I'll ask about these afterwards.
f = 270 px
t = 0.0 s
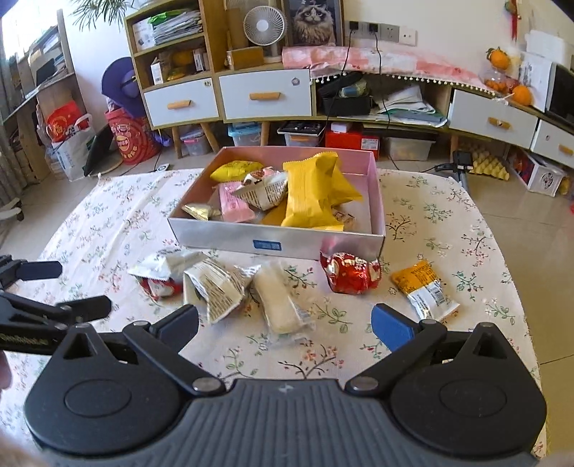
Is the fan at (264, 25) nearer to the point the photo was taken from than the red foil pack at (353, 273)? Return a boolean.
False
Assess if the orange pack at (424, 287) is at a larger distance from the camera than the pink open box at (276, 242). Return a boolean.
False
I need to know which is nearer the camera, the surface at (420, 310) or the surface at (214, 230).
The surface at (420, 310)
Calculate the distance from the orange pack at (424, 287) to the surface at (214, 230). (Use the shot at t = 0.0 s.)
0.239 m
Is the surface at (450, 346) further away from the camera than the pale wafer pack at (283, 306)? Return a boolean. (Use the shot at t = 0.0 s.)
False
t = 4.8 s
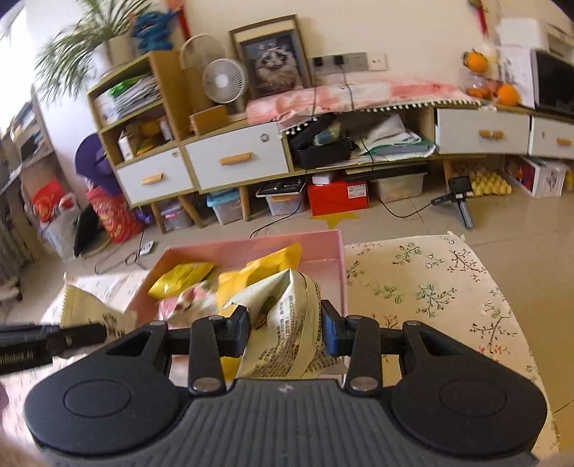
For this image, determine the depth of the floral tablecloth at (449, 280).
0.267 m
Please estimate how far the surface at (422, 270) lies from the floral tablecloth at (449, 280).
0.036 m
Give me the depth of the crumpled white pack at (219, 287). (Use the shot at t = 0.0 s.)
0.229 m
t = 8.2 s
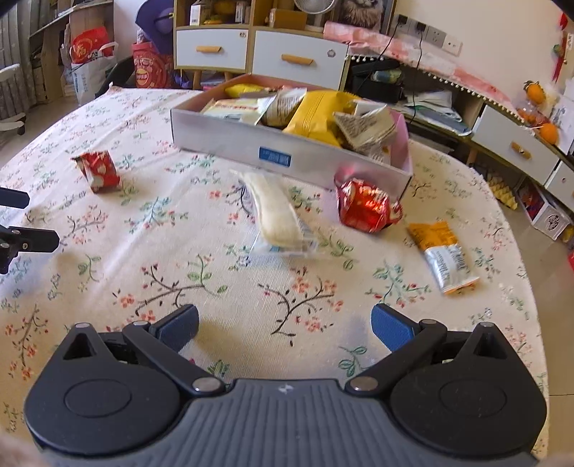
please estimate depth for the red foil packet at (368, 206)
0.206 m
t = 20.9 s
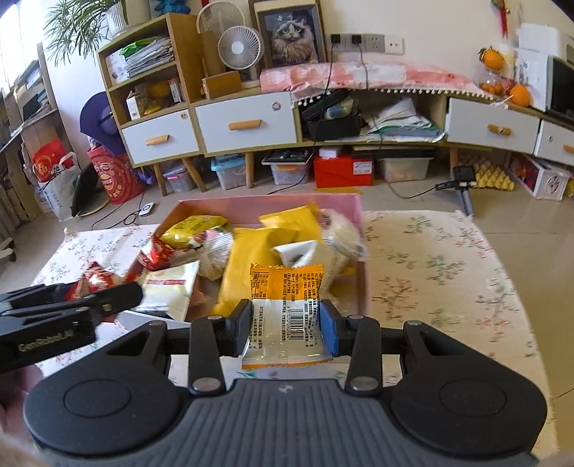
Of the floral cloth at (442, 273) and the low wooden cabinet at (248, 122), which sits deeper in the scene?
The low wooden cabinet
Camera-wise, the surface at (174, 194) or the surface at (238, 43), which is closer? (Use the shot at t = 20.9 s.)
The surface at (238, 43)
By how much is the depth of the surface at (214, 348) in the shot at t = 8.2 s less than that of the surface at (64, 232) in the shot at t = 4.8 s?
1.090 m
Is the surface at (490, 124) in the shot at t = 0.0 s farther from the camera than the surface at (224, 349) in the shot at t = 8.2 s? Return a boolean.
True
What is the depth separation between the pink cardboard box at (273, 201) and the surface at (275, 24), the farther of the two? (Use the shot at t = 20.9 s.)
0.478 m
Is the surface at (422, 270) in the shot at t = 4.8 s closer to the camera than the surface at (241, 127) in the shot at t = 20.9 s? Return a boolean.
True
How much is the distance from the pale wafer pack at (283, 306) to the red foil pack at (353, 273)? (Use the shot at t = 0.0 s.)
0.077 m
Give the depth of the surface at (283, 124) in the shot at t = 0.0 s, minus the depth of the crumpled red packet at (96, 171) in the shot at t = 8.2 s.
0.865 m
